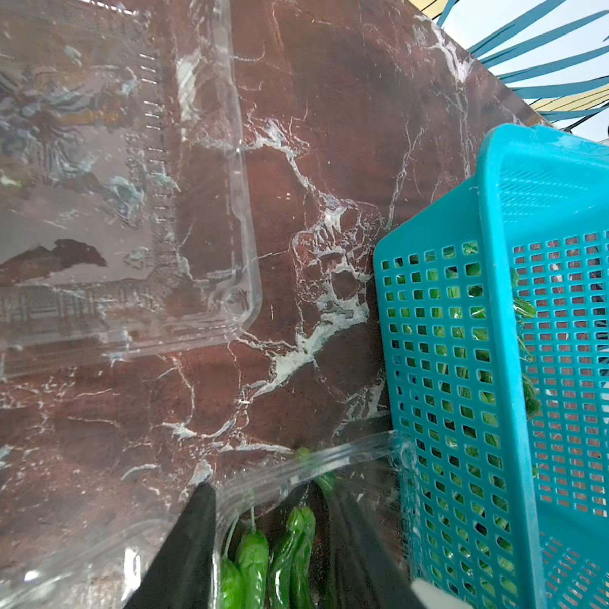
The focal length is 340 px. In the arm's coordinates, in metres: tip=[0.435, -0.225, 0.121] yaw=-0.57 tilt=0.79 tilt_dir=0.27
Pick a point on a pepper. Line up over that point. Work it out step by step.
Pepper: pixel (252, 548)
Going straight down, the gripper lands at: (164, 422)
Error right in the image ≈ 0.046 m
Error up in the image ≈ -0.068 m
Image right, in the arm's axes = (cos(yaw), sin(yaw)) = (cos(-0.57), sin(-0.57)) = (0.842, -0.540)
Image up, in the arm's axes = (-sin(yaw), cos(yaw)) = (0.540, 0.842)
Move = error right × image right + error up × image up = 0.046 × (0.842, -0.540) + (-0.068) × (0.540, 0.842) = (0.002, -0.082) m
Goal = tip + move = (0.435, -0.225) + (0.002, -0.082) = (0.437, -0.307) m
Length of the move = √(0.002² + (-0.082)²) = 0.082 m
Lined up before moving (within 0.02 m)? 0.082 ≥ 0.02, so no
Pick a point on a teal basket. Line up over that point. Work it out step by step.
Teal basket: pixel (567, 538)
Going straight down, the gripper lands at: (164, 422)
Error right in the image ≈ 0.362 m
Error up in the image ≈ -0.137 m
Image right, in the arm's axes = (cos(yaw), sin(yaw)) = (cos(-0.57), sin(-0.57)) = (0.842, -0.540)
Image up, in the arm's axes = (-sin(yaw), cos(yaw)) = (0.540, 0.842)
Move = error right × image right + error up × image up = 0.362 × (0.842, -0.540) + (-0.137) × (0.540, 0.842) = (0.231, -0.311) m
Goal = tip + move = (0.435, -0.225) + (0.231, -0.311) = (0.666, -0.536) m
Length of the move = √(0.231² + (-0.311)²) = 0.387 m
Lined up before moving (within 0.02 m)? 0.387 ≥ 0.02, so no
